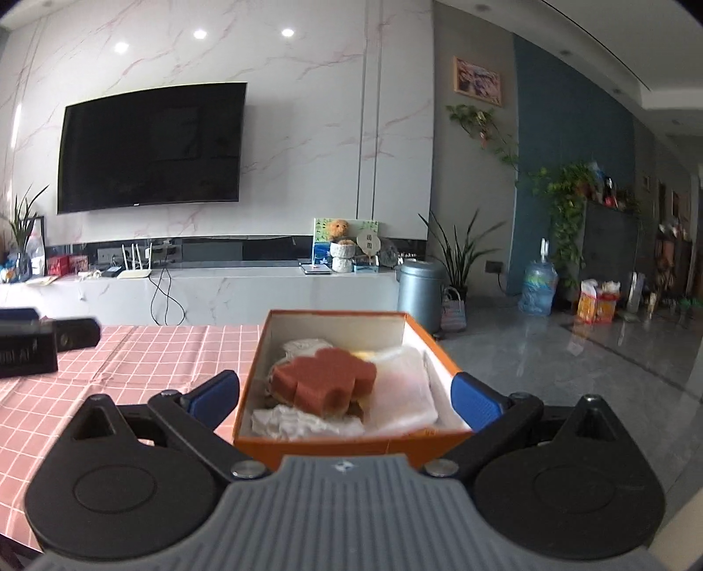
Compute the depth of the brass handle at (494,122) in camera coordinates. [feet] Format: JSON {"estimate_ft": null}
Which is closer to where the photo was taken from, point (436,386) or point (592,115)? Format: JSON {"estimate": "point (436,386)"}
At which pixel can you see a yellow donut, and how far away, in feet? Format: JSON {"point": null, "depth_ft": null}
